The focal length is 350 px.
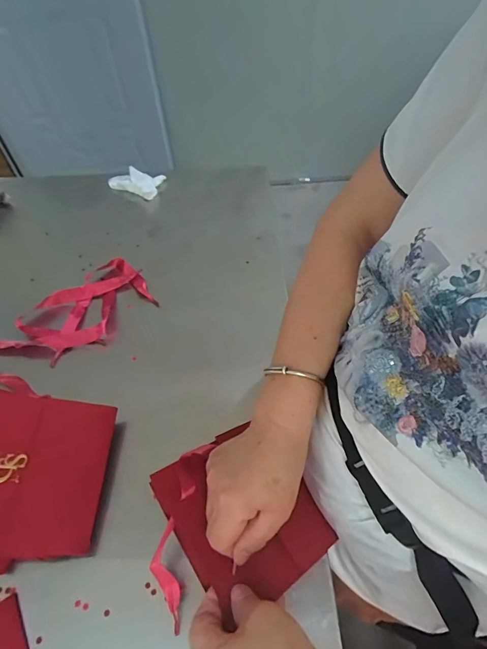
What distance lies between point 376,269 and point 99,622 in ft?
1.213

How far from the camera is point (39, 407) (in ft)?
1.204

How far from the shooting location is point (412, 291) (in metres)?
0.209

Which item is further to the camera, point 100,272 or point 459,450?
point 100,272

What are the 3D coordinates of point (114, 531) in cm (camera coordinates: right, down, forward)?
(-12.8, 20.6, 34.9)

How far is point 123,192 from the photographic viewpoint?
72.5 cm

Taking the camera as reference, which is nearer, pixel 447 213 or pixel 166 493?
pixel 447 213

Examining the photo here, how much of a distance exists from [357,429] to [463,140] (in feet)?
0.655

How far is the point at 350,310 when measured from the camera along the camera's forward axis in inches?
12.61

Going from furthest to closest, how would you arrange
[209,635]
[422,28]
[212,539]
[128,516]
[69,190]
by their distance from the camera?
[69,190] > [422,28] > [128,516] > [212,539] > [209,635]

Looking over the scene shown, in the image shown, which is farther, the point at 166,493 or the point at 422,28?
the point at 422,28

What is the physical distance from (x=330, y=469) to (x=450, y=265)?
20.0 cm

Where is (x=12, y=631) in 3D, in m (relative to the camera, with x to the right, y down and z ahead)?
(-0.197, 0.262, 0.300)

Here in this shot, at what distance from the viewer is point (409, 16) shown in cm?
49.3

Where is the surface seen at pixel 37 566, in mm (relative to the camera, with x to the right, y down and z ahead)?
(-190, 225, 326)

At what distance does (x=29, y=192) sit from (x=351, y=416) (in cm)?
74.2

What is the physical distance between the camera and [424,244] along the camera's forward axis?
7.85 inches

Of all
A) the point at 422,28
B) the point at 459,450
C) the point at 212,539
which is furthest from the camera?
the point at 422,28

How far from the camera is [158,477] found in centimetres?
32.7

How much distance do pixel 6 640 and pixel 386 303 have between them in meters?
0.422

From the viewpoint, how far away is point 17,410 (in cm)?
35.8

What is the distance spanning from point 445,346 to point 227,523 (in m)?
0.198

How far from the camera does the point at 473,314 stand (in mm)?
174
